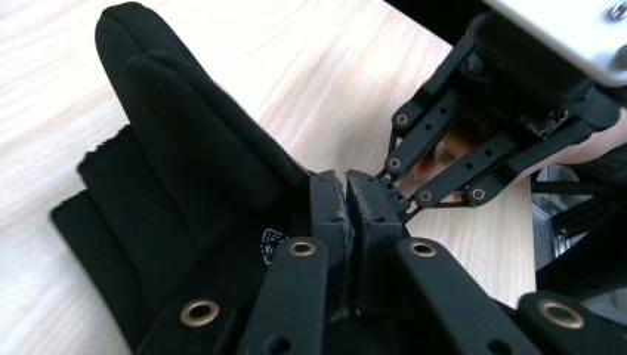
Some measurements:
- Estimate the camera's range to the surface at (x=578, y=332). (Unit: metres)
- Around 0.050 metres.
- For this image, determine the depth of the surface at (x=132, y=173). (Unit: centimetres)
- I'd say 14.3 centimetres.
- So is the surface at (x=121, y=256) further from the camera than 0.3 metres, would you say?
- No.
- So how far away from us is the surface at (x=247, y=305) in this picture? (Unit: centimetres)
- Depth: 6.0 centimetres.
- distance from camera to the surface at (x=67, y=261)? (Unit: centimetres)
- Estimated at 12.6 centimetres.
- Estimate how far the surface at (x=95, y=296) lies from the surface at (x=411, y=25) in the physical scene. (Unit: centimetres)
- Best guess: 36.7 centimetres.
